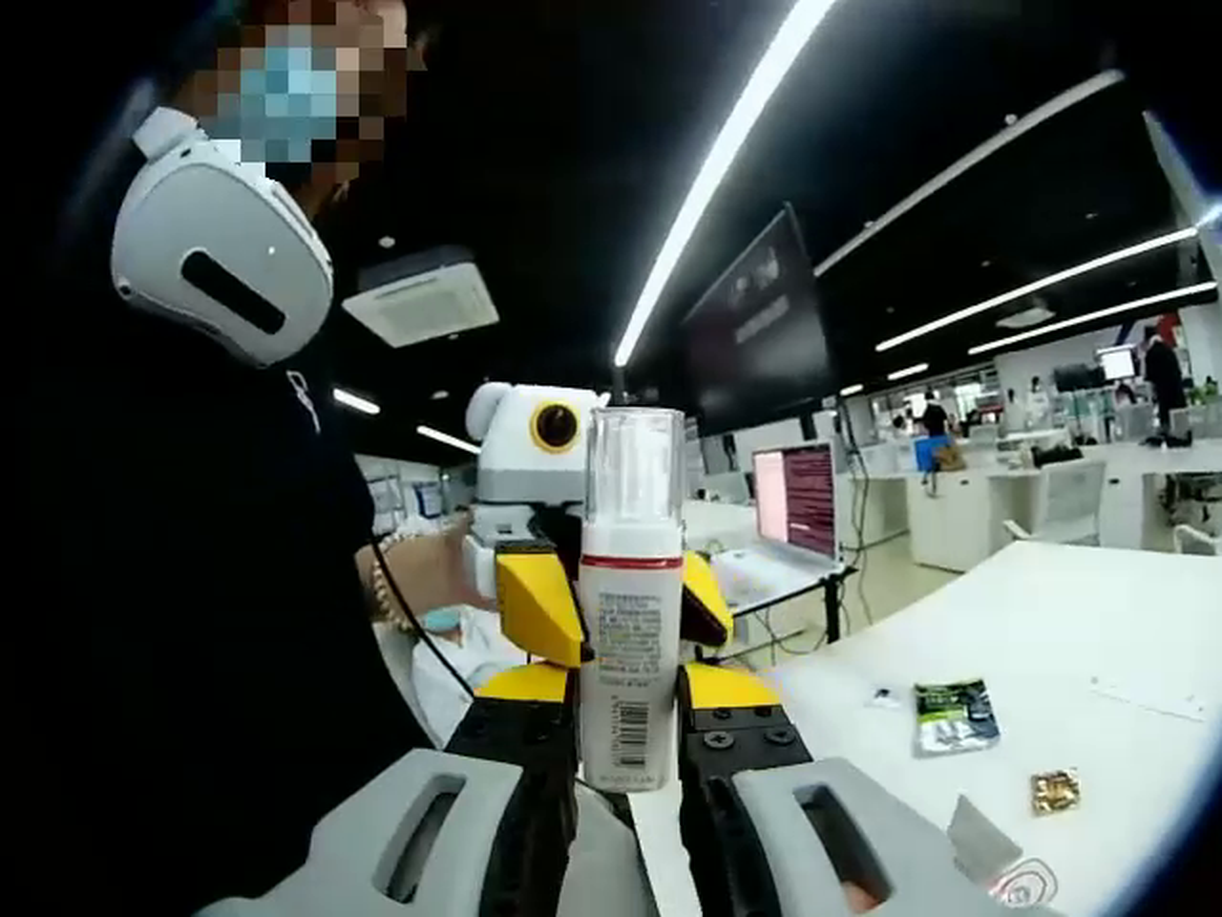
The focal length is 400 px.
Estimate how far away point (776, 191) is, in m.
2.183
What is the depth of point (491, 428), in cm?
20.3
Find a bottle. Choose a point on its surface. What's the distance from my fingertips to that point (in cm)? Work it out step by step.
Where the fingertips would meet: pixel (669, 640), depth ≈ 12.8 cm
Bottle: pixel (631, 577), depth ≈ 9.9 cm
Ahead = object depth − fingertip depth = 9.9 − 12.8 = -2.9 cm
Right of the fingertips ≈ -1.3 cm
Down from the fingertips ≈ -3.0 cm
Straight-line distance = √(ahead² + right² + down²) = √((-2.9)² + (-1.3)² + (-3.0)²) = 4.4 cm
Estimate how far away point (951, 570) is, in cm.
220.5
